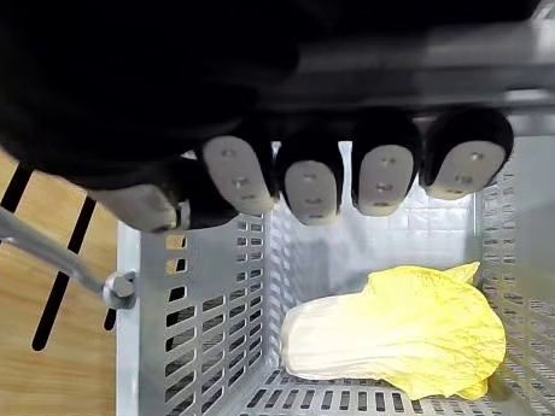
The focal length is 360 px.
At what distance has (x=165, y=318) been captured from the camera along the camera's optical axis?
0.719 feet

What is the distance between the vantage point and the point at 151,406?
0.202 metres

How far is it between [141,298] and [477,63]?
7.43 inches

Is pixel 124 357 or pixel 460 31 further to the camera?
pixel 124 357

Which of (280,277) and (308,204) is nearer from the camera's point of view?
(308,204)

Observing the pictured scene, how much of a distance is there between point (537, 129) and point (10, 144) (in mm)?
106

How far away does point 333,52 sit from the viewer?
0.212ft

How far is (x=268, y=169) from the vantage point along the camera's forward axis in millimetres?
89

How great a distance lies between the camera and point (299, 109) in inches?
3.06

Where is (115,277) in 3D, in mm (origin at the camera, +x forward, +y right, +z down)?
(193, -82, 36)

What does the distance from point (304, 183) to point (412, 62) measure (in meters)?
0.034

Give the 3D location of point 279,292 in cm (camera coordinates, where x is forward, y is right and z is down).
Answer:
(38.3, 0.2, 9.0)

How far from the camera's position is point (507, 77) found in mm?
65

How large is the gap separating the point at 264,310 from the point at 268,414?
112mm

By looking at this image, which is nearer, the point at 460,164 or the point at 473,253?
the point at 460,164

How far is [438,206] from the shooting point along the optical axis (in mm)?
359

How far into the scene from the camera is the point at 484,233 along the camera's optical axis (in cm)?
32.1
